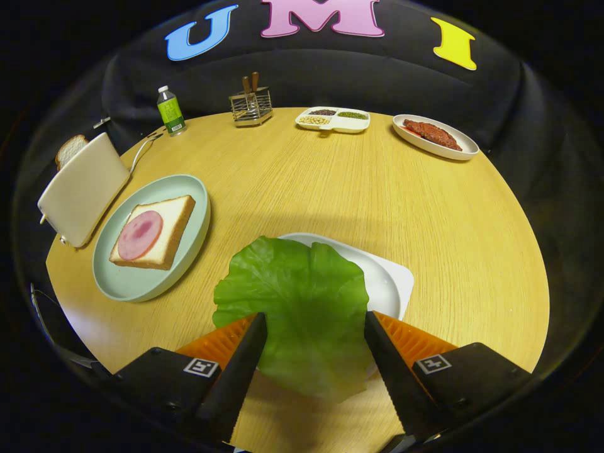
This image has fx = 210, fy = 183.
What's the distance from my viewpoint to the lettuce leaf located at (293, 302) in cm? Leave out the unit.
14.5
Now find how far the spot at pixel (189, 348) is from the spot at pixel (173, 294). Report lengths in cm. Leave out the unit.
12.7
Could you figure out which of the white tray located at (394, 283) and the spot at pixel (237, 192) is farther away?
spot at pixel (237, 192)
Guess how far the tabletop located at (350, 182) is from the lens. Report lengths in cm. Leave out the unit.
27.3
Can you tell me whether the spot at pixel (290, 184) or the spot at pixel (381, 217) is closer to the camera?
spot at pixel (381, 217)
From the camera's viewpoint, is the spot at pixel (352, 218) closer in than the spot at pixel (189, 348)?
no
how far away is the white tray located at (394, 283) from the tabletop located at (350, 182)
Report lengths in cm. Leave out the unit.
16.9
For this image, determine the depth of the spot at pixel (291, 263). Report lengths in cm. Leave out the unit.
16.2
